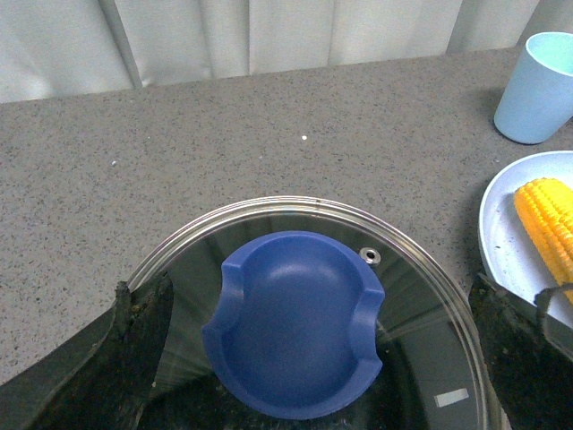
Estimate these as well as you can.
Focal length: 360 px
Input: Determine the lateral and vertical displacement of the end effector required to align it with the blue plate seen at (289, 342) in the gripper frame. (Unit: centimeters)
Output: 0.9 to the left; 2.0 down
Input: need to line the fingers up with the light blue cup seen at (535, 105), which way, left or right?
Output: right
Input: What distance lies between the corn seen at (543, 201) and the tips of the gripper? (Unit: centimeters) Digits only.
Output: 24.4
Input: Going 13 centimetres along the direction the fingers point: short of the light blue cup seen at (535, 105) still? Return a boolean.
Output: true
